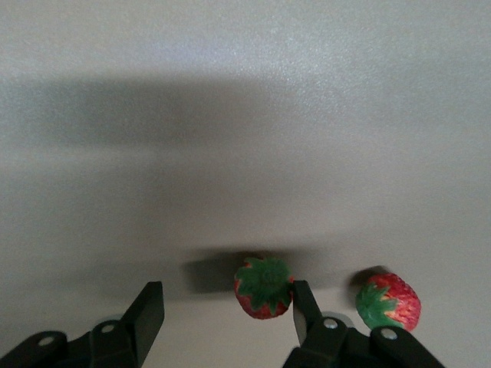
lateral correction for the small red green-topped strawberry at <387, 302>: Right
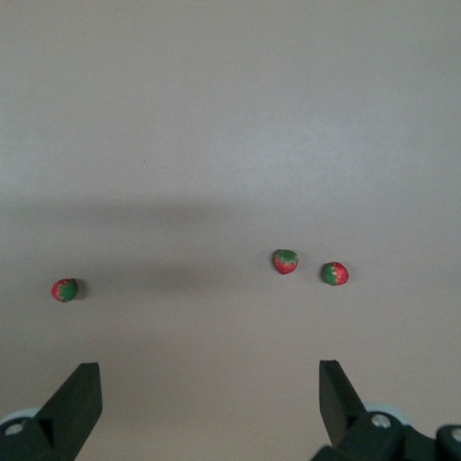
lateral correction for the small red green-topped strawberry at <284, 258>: Right
